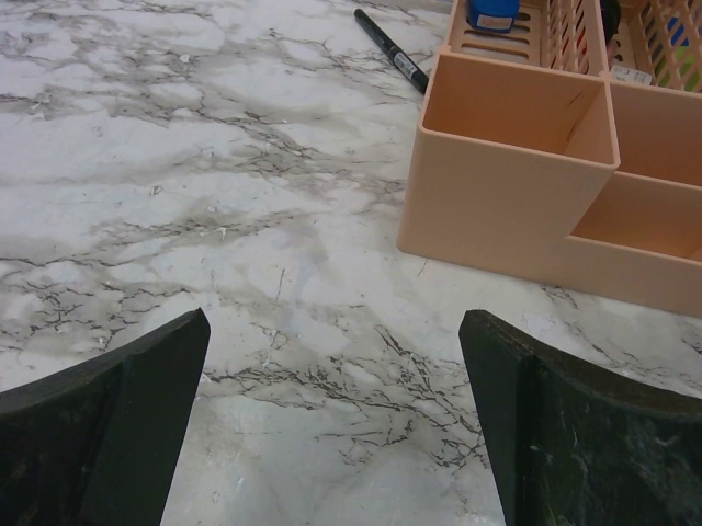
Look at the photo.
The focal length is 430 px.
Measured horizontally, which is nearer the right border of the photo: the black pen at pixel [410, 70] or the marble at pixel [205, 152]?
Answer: the black pen
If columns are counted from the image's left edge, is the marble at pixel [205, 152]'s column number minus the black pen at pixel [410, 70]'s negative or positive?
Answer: negative
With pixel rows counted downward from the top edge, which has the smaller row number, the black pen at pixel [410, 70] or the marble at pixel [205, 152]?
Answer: the black pen
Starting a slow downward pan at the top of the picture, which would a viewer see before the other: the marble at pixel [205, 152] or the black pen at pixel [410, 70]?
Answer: the black pen
